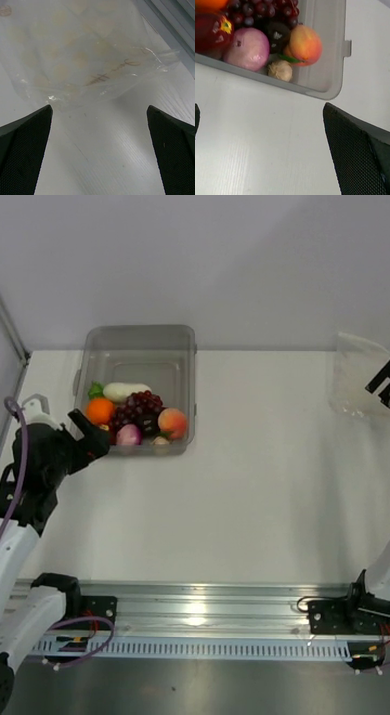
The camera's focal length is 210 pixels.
Give the straight-line distance between the dark red apple at (202,31) and the tool tip. Use metres.
Roughly 0.164 m.
